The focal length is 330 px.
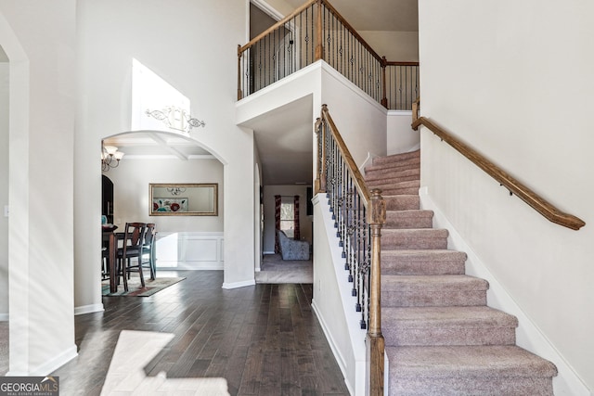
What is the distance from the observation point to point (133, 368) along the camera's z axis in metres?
2.43

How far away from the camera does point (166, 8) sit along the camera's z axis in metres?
4.75

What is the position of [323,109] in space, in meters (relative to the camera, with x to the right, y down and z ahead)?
(0.29, -0.98, 3.62)

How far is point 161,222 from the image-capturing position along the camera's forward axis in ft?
24.4

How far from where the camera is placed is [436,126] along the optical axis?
316cm

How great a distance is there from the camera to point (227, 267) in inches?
206

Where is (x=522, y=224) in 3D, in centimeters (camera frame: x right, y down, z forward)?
(148, 18, 214)

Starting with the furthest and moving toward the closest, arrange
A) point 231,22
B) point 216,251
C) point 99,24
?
point 216,251
point 231,22
point 99,24

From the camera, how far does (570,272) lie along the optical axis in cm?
177

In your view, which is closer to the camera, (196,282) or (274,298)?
(274,298)

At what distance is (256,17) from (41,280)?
6316 millimetres

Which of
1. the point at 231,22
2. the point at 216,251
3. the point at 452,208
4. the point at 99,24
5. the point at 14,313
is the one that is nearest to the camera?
the point at 14,313

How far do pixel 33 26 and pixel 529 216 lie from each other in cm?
366

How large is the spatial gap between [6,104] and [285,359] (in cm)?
387

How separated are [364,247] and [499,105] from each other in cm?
150

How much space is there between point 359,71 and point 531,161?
16.6 ft

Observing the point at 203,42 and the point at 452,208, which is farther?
the point at 203,42

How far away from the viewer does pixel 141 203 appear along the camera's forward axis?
24.4 ft

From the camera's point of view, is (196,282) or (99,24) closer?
(99,24)

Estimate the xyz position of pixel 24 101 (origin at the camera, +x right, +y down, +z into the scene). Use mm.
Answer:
(-1892, -671, 2270)

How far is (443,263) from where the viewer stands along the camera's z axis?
8.90ft

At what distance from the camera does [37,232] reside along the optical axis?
2330 millimetres

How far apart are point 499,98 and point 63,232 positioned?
11.5 feet
